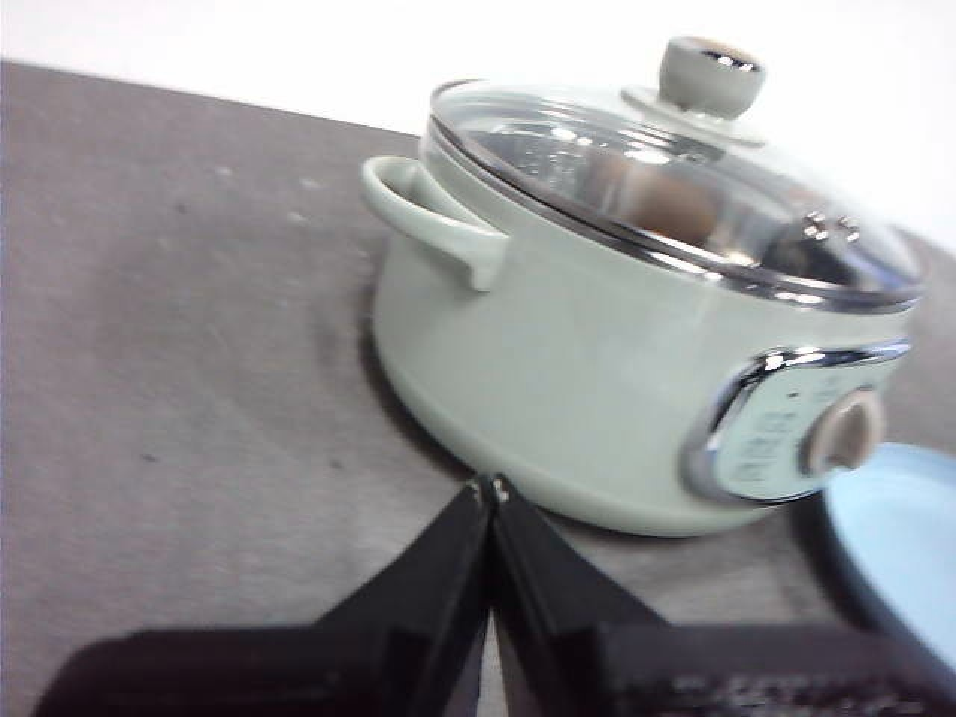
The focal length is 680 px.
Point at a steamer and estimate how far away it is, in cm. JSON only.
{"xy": [598, 375], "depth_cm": 24.8}
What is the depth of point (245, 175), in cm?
53.9
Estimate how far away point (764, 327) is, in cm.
23.5
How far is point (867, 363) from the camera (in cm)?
25.5
